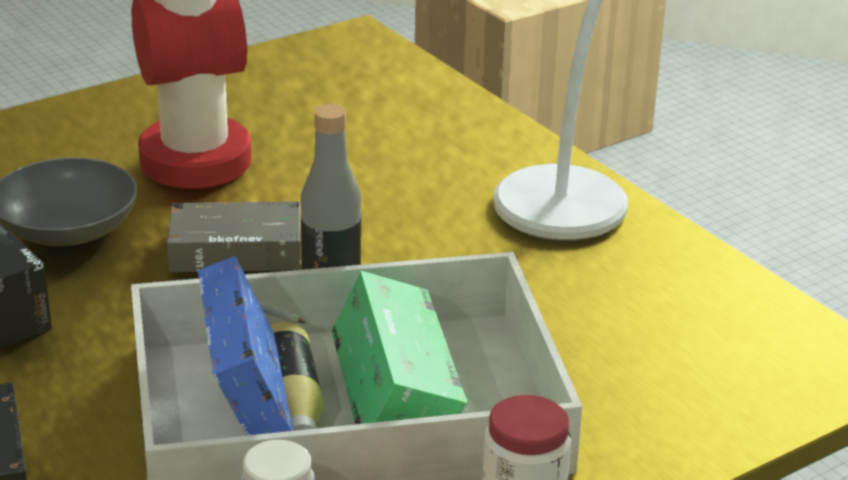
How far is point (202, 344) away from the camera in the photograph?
5.532ft

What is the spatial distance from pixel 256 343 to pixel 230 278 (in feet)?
0.266

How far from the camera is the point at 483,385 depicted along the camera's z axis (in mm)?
1638

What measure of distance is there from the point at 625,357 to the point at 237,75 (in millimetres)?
760

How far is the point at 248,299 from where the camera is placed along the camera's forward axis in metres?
1.534

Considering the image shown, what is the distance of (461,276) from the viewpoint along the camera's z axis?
1.705 meters

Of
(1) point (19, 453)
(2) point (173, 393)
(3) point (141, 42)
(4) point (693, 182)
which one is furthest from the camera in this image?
(4) point (693, 182)

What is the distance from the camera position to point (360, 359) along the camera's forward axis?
5.142 feet

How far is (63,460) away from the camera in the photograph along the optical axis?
1.533m

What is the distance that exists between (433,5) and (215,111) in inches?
66.36

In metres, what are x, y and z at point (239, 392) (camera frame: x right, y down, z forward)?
(-0.157, 0.130, 1.448)

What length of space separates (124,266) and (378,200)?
0.306 m

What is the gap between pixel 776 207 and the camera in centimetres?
350.4

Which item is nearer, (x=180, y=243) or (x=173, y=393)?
(x=173, y=393)

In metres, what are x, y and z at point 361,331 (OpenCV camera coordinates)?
(-0.058, 0.085, 1.585)

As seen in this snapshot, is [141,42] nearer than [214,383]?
No

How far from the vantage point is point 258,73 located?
7.269ft
